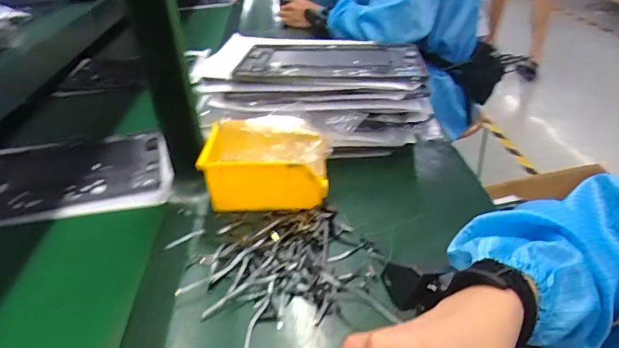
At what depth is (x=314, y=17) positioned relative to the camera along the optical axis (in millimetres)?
1111

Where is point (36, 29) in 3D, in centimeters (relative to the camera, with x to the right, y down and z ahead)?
(-95.2, -50.2, 151.7)

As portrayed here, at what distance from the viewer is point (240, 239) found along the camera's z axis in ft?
1.519

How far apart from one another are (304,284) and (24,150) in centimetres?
51.2

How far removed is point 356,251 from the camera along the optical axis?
17.84 inches

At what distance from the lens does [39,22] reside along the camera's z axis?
4.980ft

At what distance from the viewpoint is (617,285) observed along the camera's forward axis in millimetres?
308

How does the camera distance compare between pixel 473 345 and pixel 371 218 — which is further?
pixel 371 218

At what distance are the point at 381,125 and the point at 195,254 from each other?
0.282 metres

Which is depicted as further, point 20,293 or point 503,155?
point 503,155

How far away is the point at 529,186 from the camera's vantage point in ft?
3.323

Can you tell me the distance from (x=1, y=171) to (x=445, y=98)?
0.979m

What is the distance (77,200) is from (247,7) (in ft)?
3.597

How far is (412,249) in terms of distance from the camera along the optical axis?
1.475ft

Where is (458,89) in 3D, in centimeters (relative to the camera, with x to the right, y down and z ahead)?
(39.6, -22.3, 115.5)

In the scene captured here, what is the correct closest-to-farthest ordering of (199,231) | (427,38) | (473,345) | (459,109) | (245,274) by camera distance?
(473,345)
(245,274)
(199,231)
(427,38)
(459,109)

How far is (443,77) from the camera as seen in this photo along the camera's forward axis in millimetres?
1115

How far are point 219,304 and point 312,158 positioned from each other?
205 millimetres

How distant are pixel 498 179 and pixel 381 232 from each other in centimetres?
158.9

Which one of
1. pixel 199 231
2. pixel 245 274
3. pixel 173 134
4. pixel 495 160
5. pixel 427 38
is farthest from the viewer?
pixel 495 160

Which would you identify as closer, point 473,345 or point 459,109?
point 473,345

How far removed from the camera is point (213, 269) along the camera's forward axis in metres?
0.429

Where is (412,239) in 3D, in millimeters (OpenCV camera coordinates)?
(111, 70, 468)
